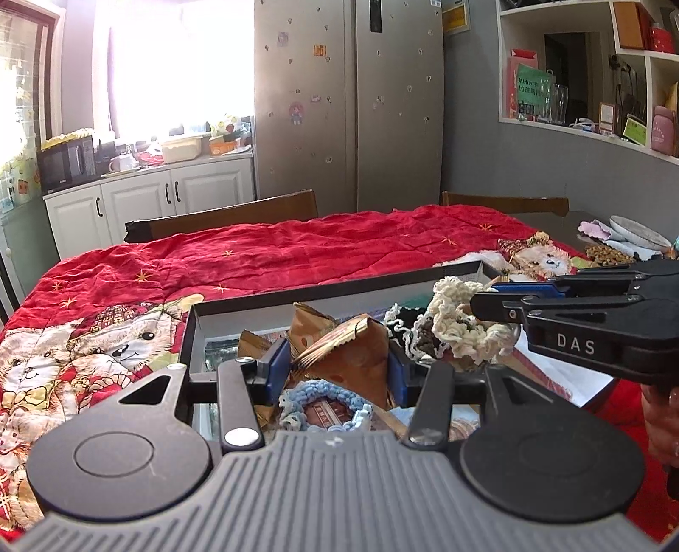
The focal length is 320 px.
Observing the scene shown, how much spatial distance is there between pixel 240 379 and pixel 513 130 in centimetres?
138.9

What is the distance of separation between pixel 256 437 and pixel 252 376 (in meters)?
0.045

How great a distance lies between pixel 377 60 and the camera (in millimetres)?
1189

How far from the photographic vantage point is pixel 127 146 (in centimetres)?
151.1

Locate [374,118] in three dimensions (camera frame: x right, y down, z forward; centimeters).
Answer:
(17.4, -68.6, 130.9)

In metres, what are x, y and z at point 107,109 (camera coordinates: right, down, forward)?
(-1.559, -1.091, 1.521)

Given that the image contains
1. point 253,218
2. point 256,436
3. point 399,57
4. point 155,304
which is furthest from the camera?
point 399,57

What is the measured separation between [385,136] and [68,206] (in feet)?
5.962

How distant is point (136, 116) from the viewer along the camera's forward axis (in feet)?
5.410

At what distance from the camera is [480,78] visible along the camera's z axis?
3.805 ft

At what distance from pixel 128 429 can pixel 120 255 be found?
0.482m

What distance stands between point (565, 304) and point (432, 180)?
1.516 metres

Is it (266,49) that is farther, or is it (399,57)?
(399,57)

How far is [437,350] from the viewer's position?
230 millimetres

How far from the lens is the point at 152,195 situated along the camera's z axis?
1490 millimetres

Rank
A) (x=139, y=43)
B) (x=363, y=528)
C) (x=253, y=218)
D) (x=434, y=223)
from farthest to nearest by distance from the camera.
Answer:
(x=139, y=43), (x=253, y=218), (x=434, y=223), (x=363, y=528)

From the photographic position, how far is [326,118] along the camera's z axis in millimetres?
1257

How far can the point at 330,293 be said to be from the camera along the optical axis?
30.3cm

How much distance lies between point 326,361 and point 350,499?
0.311 feet

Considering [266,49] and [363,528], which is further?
[266,49]

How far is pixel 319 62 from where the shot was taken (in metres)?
1.137

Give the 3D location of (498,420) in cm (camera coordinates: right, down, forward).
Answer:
(3.8, 3.5, 6.1)

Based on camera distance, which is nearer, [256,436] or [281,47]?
[256,436]
